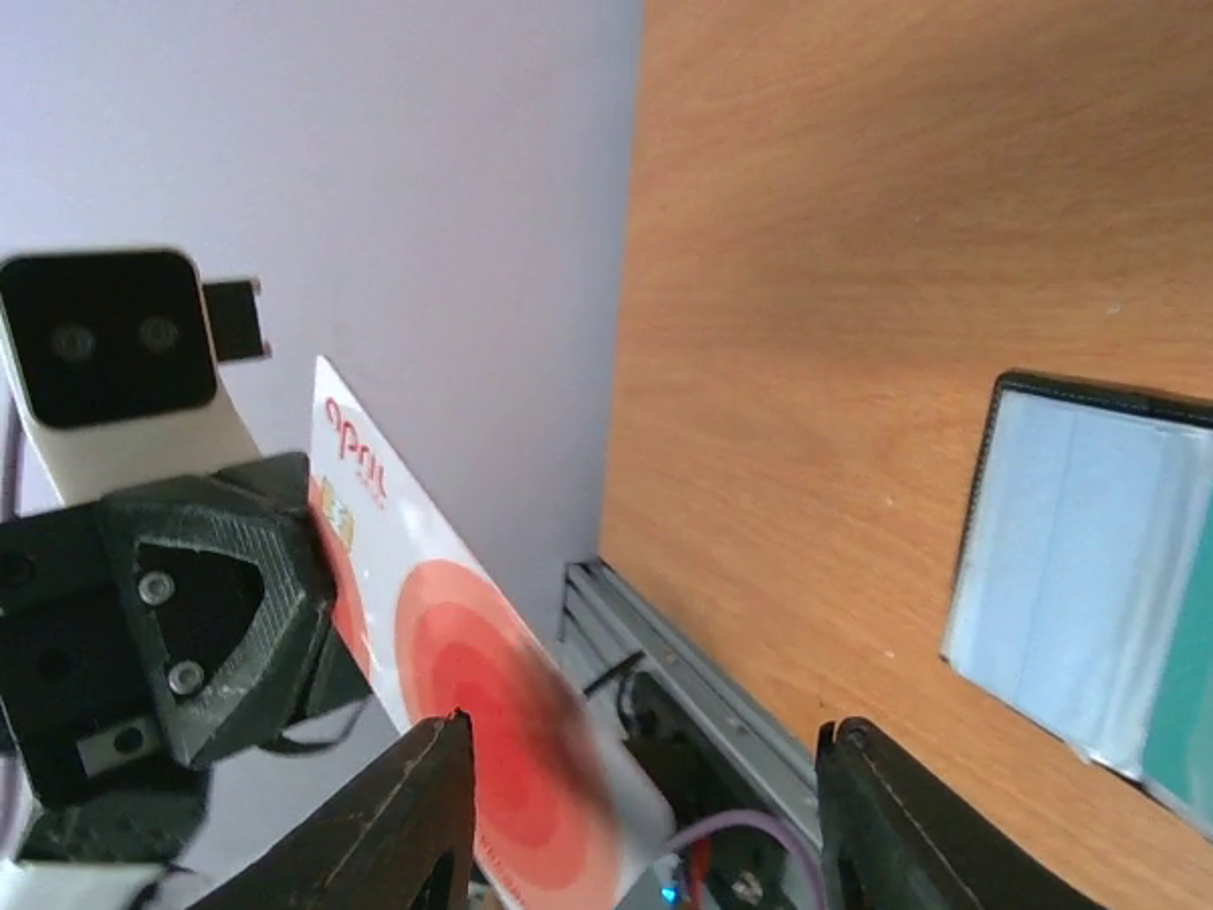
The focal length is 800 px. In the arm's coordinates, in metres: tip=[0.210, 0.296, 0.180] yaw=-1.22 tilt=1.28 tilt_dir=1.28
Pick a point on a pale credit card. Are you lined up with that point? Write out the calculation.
Pale credit card: at (572, 818)
Going straight down, the gripper lands at: (645, 759)
Error right in the picture ≈ -0.004 m
Error up in the picture ≈ -0.007 m
Picture right, in the arm's axes = (cos(yaw), sin(yaw)) = (cos(-1.22), sin(-1.22)) = (0.344, -0.939)
Picture up, in the arm's axes = (-sin(yaw), cos(yaw)) = (0.939, 0.344)
Move = error right × picture right + error up × picture up = -0.004 × (0.344, -0.939) + (-0.007) × (0.939, 0.344) = (-0.008, 0.001) m
New position = tip + move = (0.210, 0.296) + (-0.008, 0.001) = (0.202, 0.297) m
Distance to move = √((-0.008)² + 0.001²) = 0.008 m
Lined up (within 0.02 m)? 0.008 < 0.02, so yes
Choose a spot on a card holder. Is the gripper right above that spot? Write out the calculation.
Card holder: at (1123, 574)
Going straight down, the gripper lands at: (645, 759)
Error right in the picture ≈ -0.060 m, after correcting for the viewing angle (in raw pixels, the point is right of the landing spot)
Error up in the picture ≈ 0.027 m
Picture right, in the arm's axes = (cos(yaw), sin(yaw)) = (cos(-1.22), sin(-1.22)) = (0.344, -0.939)
Picture up, in the arm's axes = (-sin(yaw), cos(yaw)) = (0.939, 0.344)
Move = error right × picture right + error up × picture up = -0.060 × (0.344, -0.939) + 0.027 × (0.939, 0.344) = (0.005, 0.066) m
New position = tip + move = (0.210, 0.296) + (0.005, 0.066) = (0.215, 0.362) m
Distance to move = √(0.005² + 0.066²) = 0.066 m
Lined up (within 0.02 m)? 0.066 ≥ 0.02, so no
